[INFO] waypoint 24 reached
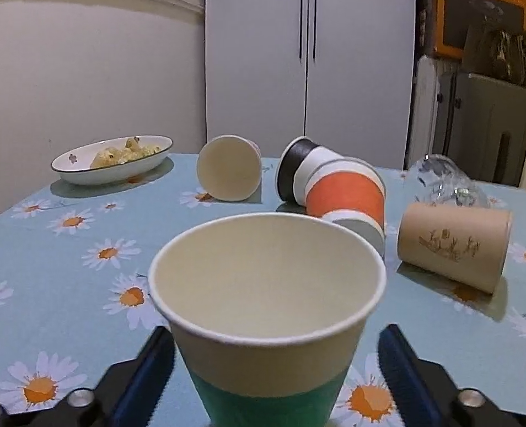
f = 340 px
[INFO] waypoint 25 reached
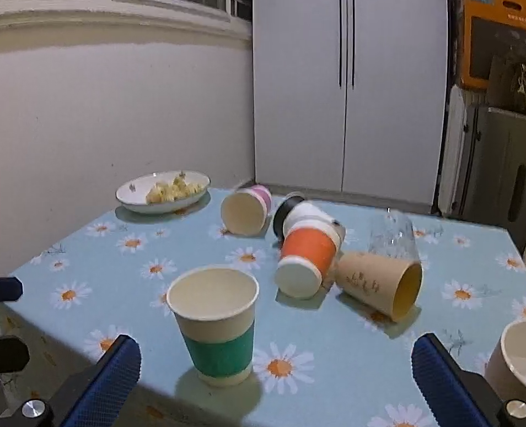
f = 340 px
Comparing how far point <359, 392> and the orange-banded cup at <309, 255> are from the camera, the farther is the orange-banded cup at <309, 255>.
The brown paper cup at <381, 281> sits 13.3 inches from the camera.
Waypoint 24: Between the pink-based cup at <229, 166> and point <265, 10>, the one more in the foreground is the pink-based cup at <229, 166>.
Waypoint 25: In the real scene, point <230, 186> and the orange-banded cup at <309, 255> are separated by 55.9 inches, point to point.
